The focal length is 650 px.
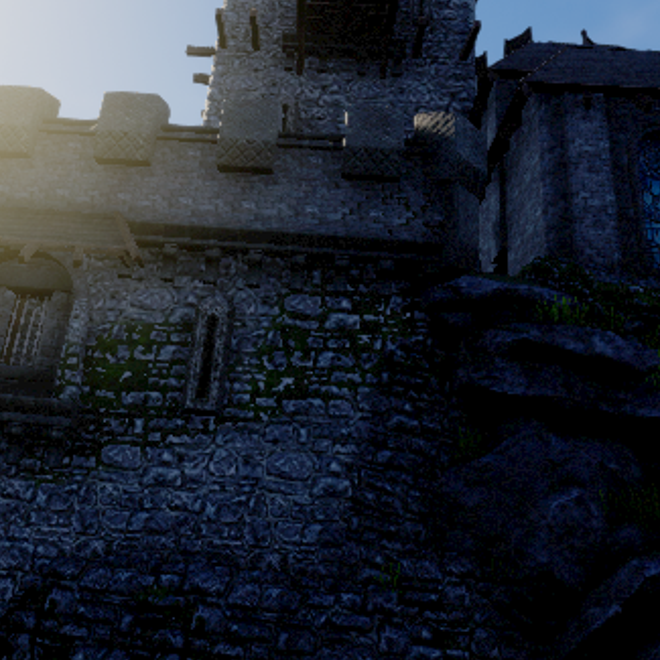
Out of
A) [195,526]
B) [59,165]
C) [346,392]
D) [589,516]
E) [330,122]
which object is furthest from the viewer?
[330,122]

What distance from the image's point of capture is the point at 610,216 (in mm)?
15406

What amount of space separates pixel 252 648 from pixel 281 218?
8.90 meters

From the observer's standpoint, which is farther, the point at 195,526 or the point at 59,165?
the point at 59,165

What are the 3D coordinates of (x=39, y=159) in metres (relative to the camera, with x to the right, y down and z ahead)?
(-7.18, -4.22, 15.30)

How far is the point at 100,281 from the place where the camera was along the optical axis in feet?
48.5

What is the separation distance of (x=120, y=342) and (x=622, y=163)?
12.7 meters

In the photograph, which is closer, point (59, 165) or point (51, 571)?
point (51, 571)

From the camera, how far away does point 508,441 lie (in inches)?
516

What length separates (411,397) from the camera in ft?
46.1

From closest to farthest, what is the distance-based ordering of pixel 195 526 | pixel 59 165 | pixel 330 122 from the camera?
pixel 195 526, pixel 59 165, pixel 330 122

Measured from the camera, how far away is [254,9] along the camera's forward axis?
22.5 m

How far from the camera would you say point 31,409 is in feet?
43.5

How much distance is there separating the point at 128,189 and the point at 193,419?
5747 mm

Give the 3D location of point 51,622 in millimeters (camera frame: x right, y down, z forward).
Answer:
(-5296, 5503, 12254)

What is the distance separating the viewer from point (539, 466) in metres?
12.8

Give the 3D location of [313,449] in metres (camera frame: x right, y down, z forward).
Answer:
(-0.39, 2.46, 13.74)

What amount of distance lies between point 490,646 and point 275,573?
407cm

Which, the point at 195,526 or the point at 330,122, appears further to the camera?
the point at 330,122

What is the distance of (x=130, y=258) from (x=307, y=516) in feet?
23.1

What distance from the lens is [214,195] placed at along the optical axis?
15.1 meters

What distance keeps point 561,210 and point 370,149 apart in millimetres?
4730

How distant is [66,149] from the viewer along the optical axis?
15.4m
